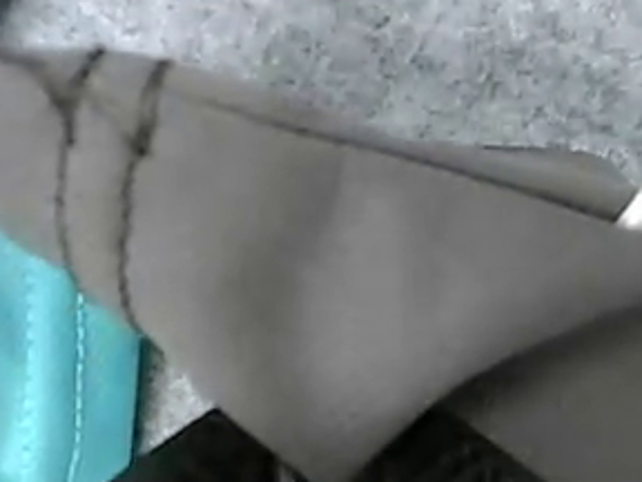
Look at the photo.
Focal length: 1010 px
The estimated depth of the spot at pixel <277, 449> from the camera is 11.7 centimeters.
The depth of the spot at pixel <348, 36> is 14.6 centimeters.
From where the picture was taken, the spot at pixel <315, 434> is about 11.7 centimeters away.
